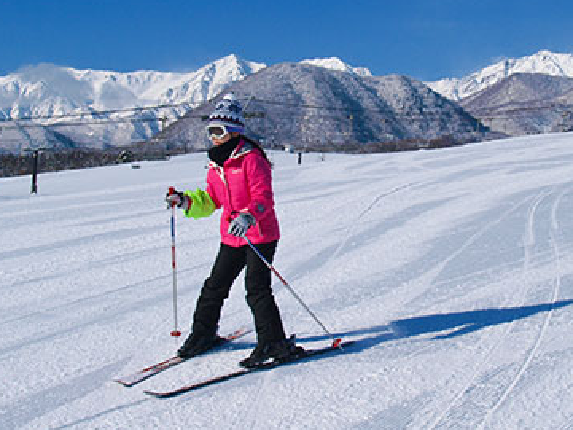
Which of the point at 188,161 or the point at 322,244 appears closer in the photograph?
the point at 322,244

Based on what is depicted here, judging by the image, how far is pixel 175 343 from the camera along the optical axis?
424 centimetres

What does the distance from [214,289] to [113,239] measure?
5036mm

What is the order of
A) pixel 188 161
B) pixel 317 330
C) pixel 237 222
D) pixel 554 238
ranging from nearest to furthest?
1. pixel 237 222
2. pixel 317 330
3. pixel 554 238
4. pixel 188 161

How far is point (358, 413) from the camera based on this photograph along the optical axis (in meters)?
2.96

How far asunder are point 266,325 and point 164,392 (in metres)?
0.70

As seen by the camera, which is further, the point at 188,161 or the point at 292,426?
the point at 188,161

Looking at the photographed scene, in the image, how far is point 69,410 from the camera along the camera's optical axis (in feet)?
10.7

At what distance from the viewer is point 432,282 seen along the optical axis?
211 inches

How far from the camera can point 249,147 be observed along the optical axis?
12.1 feet

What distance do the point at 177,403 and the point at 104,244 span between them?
5398 millimetres

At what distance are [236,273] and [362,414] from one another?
1.30m

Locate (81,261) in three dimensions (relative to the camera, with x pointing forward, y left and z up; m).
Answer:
(7.17, 2.33, -0.53)

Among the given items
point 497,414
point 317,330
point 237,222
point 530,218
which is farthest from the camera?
point 530,218

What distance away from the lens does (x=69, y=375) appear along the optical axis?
12.3 feet

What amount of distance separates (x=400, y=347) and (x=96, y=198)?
1165 centimetres

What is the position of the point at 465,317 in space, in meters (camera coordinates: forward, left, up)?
(4.30, -1.34, -0.77)

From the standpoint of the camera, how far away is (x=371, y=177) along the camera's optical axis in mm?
15550

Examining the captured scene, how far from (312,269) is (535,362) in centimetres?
306

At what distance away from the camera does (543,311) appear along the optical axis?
426cm

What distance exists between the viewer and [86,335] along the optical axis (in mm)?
4496

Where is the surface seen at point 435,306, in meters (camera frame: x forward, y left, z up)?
(4.65, -1.20, -0.74)

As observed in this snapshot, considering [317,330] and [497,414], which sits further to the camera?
[317,330]
